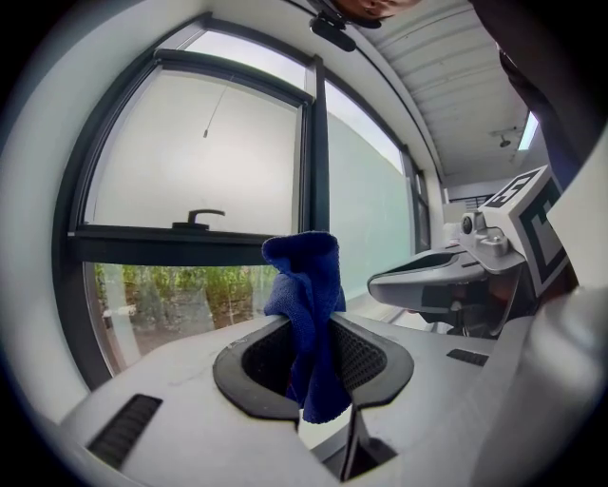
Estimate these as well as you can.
The cloth seen at (308, 320) lies at roughly 86 mm from the camera.
The z-distance from the camera to the spot at pixel (398, 282) is 116 mm.
The depth of the spot at pixel (385, 295) is 130 mm.
